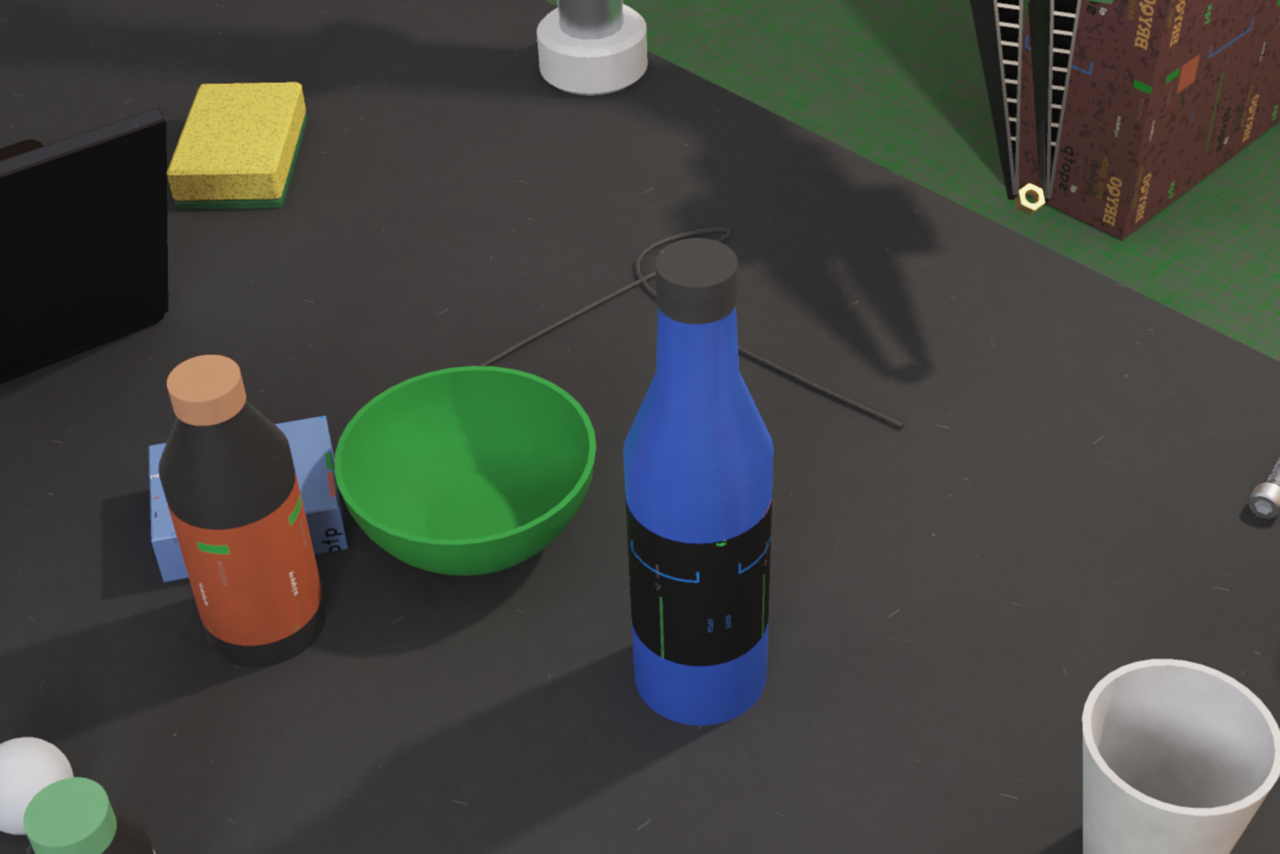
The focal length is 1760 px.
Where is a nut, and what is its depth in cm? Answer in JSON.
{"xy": [1035, 194], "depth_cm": 89.4}
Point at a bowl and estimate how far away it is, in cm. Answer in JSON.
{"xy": [466, 468], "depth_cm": 88.9}
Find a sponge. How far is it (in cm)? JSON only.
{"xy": [238, 146], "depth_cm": 107.8}
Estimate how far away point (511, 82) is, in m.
1.18
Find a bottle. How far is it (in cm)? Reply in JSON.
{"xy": [239, 518], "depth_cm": 74.2}
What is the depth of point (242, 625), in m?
0.79
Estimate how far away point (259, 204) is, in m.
1.07
